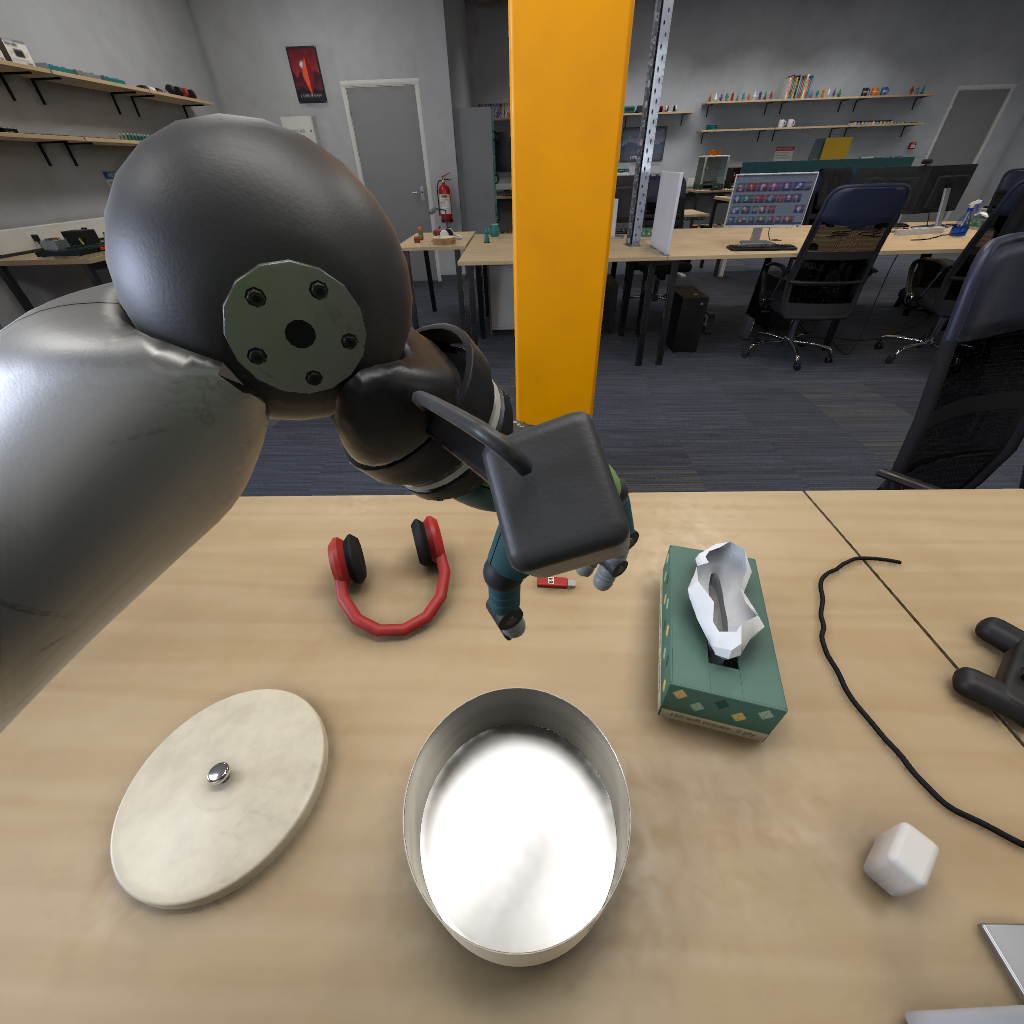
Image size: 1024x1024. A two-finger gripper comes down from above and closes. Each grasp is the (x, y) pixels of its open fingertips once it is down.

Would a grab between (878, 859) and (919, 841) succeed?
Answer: No

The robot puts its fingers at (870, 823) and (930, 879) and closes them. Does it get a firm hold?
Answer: Yes

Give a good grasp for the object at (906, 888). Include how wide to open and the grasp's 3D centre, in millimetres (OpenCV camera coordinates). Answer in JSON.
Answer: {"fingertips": [[863, 834], [928, 887]], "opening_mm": 49, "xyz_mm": [343, 312, 381]}

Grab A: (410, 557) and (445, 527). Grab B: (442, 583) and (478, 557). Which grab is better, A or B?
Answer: A

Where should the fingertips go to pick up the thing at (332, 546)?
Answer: [[320, 574], [373, 558]]

